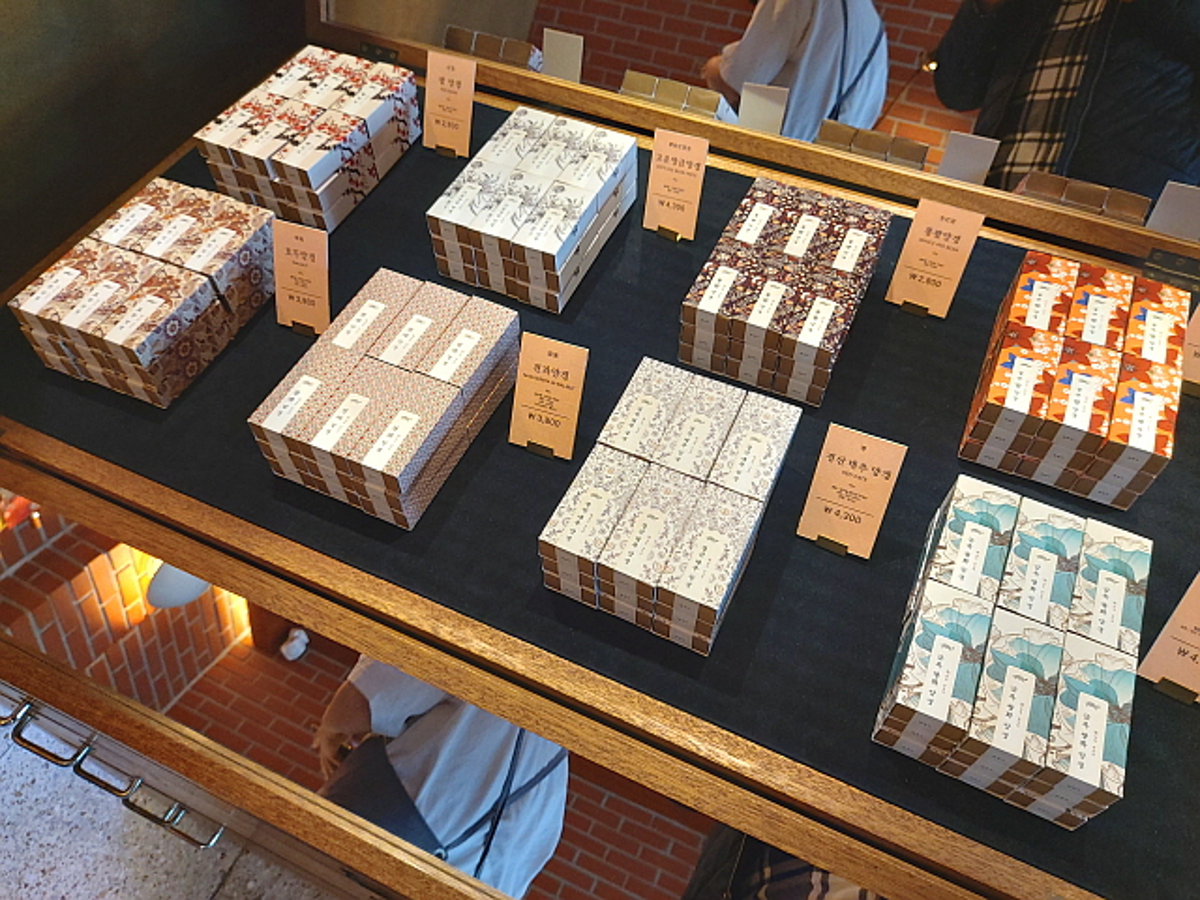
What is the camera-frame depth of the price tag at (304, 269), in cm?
73.3
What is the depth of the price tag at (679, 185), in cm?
80.3
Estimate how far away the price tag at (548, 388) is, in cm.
65.6
